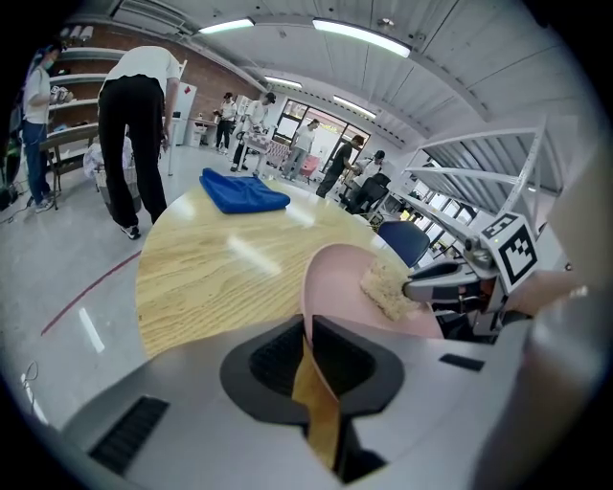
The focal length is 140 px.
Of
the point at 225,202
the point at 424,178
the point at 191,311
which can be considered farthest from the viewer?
the point at 424,178

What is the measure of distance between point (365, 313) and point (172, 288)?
0.666 feet

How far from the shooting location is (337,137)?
4.460 metres

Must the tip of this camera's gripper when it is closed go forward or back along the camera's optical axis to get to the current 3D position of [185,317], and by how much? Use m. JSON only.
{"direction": "back", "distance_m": 0.019}

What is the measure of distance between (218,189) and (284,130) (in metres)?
6.554

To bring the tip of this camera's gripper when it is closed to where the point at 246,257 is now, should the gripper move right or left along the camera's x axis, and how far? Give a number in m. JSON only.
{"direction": "left", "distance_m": 0.078}

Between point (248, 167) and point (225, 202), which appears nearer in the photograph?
point (225, 202)

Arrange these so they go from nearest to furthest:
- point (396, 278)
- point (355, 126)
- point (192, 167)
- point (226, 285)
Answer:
point (226, 285)
point (396, 278)
point (192, 167)
point (355, 126)

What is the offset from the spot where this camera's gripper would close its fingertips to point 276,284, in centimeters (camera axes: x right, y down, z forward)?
(-4.0, -0.8, 4.8)

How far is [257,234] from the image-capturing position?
0.678ft

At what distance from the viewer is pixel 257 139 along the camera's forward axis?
2187 mm

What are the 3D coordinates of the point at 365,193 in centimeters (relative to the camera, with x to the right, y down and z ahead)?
(105.5, -87.8, 234.9)

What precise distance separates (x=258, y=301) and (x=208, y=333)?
0.053 metres

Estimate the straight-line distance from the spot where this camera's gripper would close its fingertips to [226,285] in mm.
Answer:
88

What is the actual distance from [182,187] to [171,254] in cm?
221.2

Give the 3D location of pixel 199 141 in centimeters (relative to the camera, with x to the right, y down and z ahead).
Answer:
(-302.8, -297.1, 310.2)

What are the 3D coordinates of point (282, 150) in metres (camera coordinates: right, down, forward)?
(-0.470, -1.930, 2.676)

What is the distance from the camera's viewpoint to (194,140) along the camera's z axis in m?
2.950

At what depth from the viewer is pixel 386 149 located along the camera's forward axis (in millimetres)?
4180

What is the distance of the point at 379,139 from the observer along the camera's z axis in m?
4.055

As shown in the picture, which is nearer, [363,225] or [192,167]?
[363,225]

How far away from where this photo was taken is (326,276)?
15.6 cm

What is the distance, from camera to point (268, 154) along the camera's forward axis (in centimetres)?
235.8

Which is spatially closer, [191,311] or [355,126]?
[191,311]

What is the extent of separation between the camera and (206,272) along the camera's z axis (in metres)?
0.129

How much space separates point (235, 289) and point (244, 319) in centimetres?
3.1

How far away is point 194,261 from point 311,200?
37.5cm
